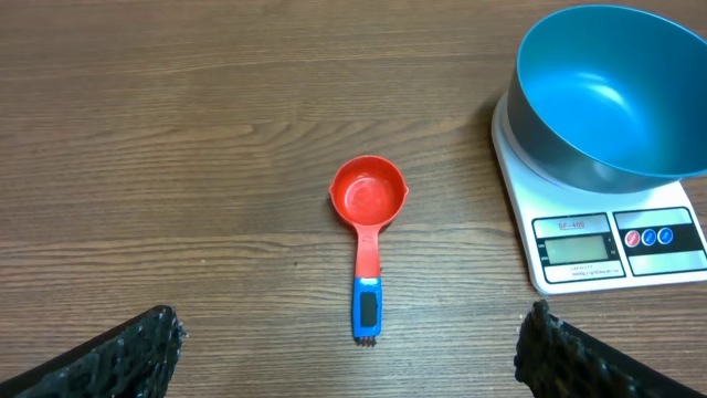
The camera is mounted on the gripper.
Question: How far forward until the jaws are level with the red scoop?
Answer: 9.0 in

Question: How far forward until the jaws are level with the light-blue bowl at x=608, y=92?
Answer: 11.0 in

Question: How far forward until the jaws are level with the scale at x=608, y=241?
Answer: 7.3 in

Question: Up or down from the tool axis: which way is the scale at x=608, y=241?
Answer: Down

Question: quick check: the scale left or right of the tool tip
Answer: Right

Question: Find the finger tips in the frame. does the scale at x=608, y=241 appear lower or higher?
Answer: Higher

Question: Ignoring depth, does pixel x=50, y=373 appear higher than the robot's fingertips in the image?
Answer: No

